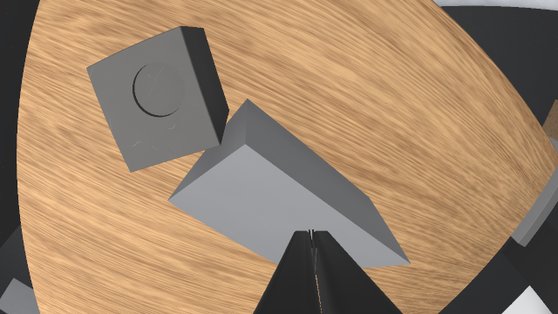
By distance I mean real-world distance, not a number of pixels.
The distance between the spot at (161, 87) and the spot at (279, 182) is 8.5 cm.
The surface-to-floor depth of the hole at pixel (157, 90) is 0.3 cm.
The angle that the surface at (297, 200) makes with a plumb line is 53 deg.
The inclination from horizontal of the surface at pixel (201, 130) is 0 deg.
